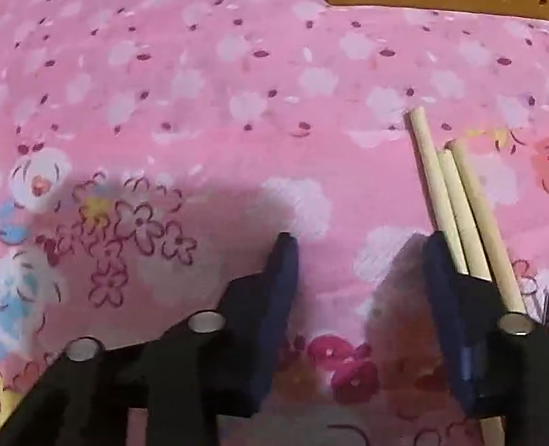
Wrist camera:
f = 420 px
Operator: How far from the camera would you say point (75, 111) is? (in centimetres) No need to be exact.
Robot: 16 centimetres
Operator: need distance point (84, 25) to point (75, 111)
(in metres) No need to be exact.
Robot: 0.06 metres
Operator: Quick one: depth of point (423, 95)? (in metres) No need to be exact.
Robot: 0.15 metres
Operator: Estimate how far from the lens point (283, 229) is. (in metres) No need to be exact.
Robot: 0.13 metres
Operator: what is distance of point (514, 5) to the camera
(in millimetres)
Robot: 164 millimetres
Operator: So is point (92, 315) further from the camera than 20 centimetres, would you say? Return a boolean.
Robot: false
